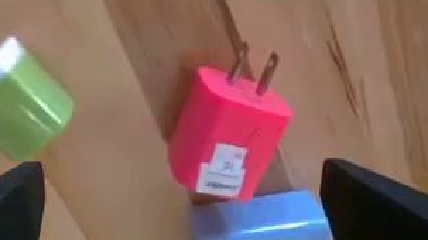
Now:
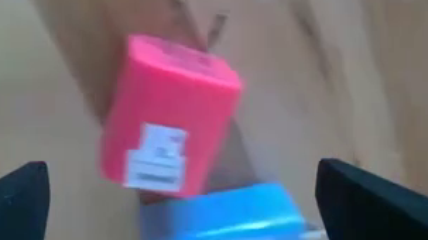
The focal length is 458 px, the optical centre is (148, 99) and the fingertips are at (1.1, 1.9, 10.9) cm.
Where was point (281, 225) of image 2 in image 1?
[311, 226]
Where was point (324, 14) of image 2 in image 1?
[353, 56]
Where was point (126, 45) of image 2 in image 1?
[194, 76]
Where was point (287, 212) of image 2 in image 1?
[316, 215]
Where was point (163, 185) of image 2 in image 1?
[226, 192]
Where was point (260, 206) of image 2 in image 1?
[293, 210]
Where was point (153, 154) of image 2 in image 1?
[221, 167]
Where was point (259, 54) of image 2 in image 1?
[301, 86]
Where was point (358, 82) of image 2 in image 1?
[379, 111]
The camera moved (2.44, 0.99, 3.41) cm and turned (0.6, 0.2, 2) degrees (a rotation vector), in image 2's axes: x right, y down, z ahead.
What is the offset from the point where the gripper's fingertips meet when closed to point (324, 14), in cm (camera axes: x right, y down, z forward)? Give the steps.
Match in image 1: (353, 56)
Lens distortion: small
With the camera's turn undone = (353, 56) rotated by (-0.6, -0.2, -2) degrees = (349, 54)
Shift in y = 54 − 14 = 40 px
Pixels from centre = 54 − 99 = -45 px
Depth = (focal length × move down − pixels from centre × move ahead) ÷ shift = (458 × 0.99 − (-45) × 3.41) ÷ 40 = (453.42 − (-153.45)) ÷ 40 = 606.87 ÷ 40 = 15.2 cm
Right of the camera = (x − centre x) × depth ÷ focal length = (324 − 148) × 15.2 ÷ 458 = 5.8 cm
Down from the camera = (y − centre y) × depth ÷ focal length = (14 − 99) × 15.2 ÷ 458 = -2.8 cm
From the fingertips = (right, down, depth) − fingertips = (5.8, -2.8, 15.2) − (1.1, 1.9, 10.9) = (4.7, -4.7, 4.3) cm
Between the fingers? no
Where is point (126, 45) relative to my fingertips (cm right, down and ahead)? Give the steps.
Match in image 1: (194, 76)
Lens distortion: small
With the camera's turn undone = (194, 76) rotated by (-0.6, -0.2, -2) degrees = (192, 79)
Shift in x = 192 − 126 = 66 px
Pixels from centre = 192 − 148 = 44 px
Depth = (focal length × move right − pixels from centre × move ahead) ÷ shift = (458 × 2.44 − 44 × 3.41) ÷ 66 = (1117.52 − 150.04) ÷ 66 = 967.48 ÷ 66 = 14.7 cm
Right of the camera = (x − centre x) × depth ÷ focal length = (126 − 148) × 14.7 ÷ 458 = -0.7 cm
Down from the camera = (y − centre y) × depth ÷ focal length = (45 − 99) × 14.7 ÷ 458 = -1.7 cm
From the fingertips = (right, down, depth) − fingertips = (-0.7, -1.7, 14.7) − (1.1, 1.9, 10.9) = (-1.8, -3.6, 3.8) cm
Between the fingers? no
